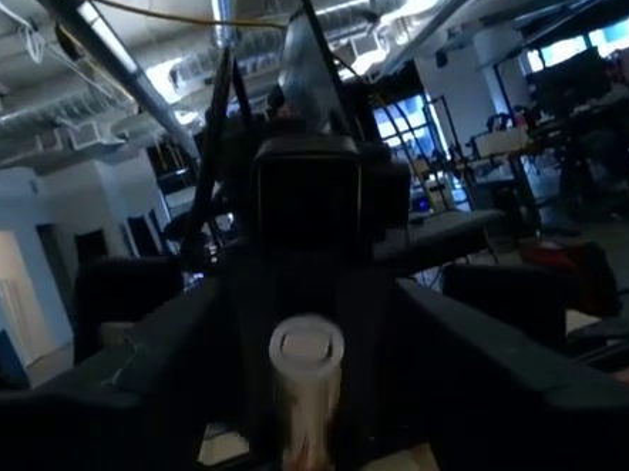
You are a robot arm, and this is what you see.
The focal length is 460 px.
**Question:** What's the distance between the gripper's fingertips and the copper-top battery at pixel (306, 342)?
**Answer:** 1.1 cm

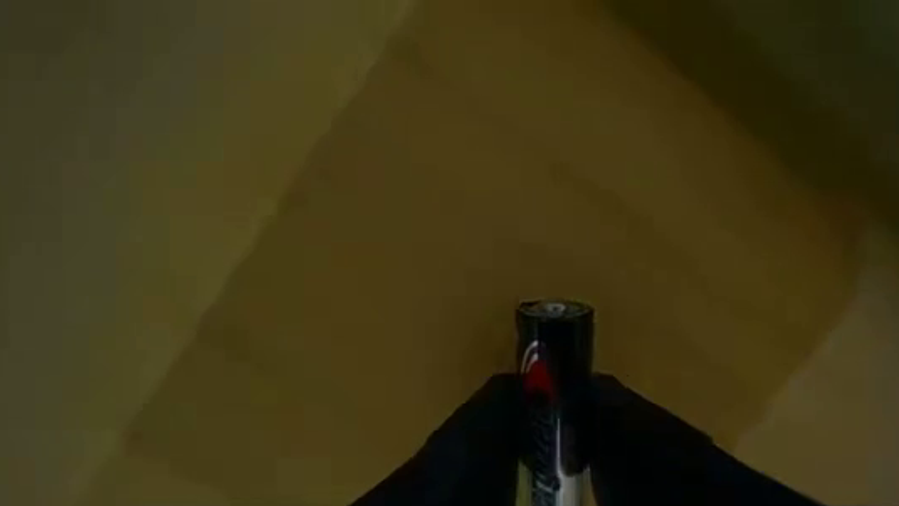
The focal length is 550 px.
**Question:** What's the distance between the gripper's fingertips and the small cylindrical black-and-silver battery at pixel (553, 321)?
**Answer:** 2.3 cm

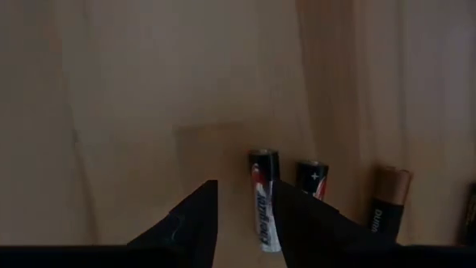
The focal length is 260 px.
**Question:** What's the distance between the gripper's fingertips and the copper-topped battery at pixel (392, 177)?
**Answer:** 7.8 cm

